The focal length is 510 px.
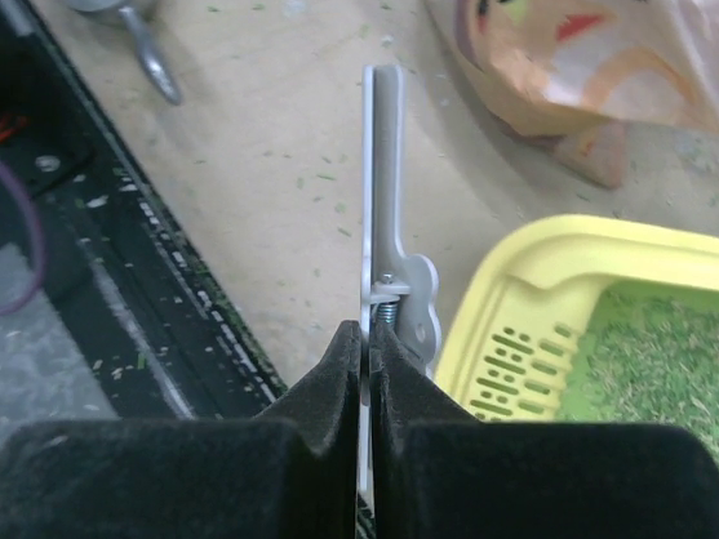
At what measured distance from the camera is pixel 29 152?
0.42 m

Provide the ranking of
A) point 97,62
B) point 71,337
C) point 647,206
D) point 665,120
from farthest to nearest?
point 97,62 > point 71,337 > point 647,206 > point 665,120

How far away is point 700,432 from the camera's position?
339 millimetres

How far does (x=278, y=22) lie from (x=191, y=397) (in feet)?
1.03

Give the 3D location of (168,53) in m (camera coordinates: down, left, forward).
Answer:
(-0.183, 0.162, 0.432)

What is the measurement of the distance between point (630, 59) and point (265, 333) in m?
0.30

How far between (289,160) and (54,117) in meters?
0.20

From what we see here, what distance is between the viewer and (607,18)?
0.26m

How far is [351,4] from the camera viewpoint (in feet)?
1.38

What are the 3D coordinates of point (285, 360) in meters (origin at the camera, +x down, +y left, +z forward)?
(0.071, 0.057, 0.394)

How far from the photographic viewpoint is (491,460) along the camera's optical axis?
3.3 cm

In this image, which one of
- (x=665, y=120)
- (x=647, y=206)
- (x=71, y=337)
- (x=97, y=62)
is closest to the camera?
(x=665, y=120)

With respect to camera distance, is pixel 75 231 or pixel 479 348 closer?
pixel 479 348

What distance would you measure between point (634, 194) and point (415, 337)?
1.027 ft

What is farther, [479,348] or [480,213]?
[480,213]

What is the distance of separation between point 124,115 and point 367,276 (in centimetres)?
36.9

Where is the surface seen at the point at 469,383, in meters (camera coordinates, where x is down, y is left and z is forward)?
(0.066, -0.063, 0.289)

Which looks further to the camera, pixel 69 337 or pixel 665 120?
pixel 69 337

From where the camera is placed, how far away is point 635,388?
14.14 inches

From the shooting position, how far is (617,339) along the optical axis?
0.36 meters

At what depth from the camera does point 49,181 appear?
16.48 inches

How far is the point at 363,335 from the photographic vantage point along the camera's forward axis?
0.421 feet

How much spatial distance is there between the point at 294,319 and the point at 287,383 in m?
0.05
